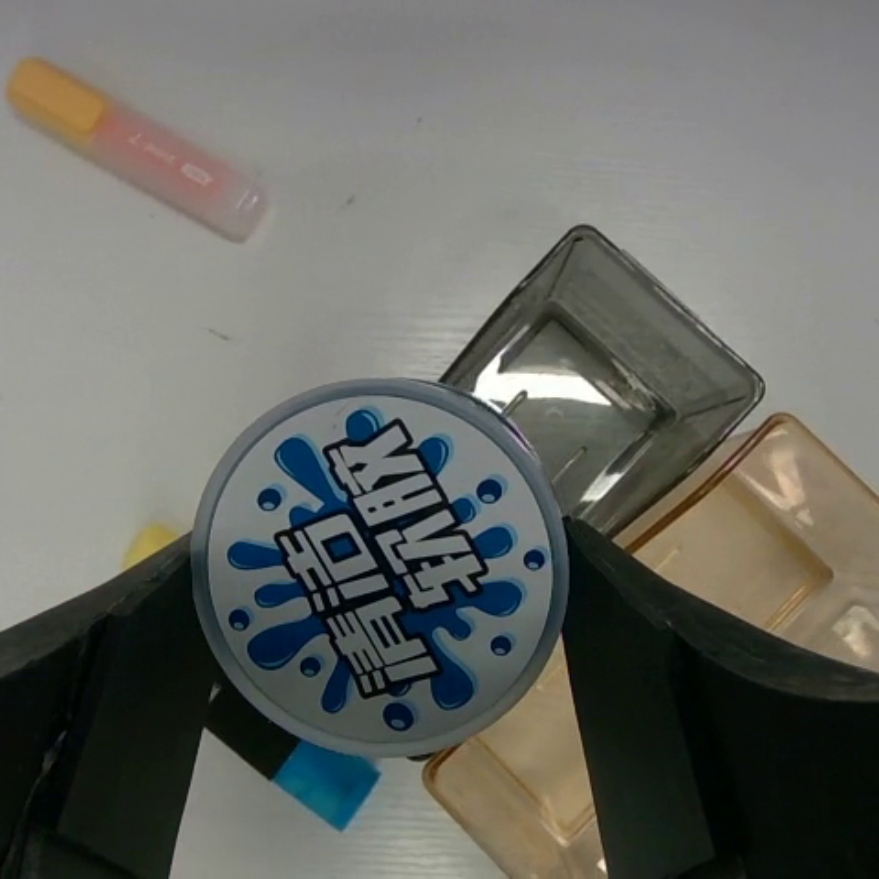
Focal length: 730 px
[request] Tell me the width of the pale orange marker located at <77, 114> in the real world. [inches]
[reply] 1.0 inches
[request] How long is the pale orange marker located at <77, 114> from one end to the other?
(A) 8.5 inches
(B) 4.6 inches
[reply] (B) 4.6 inches
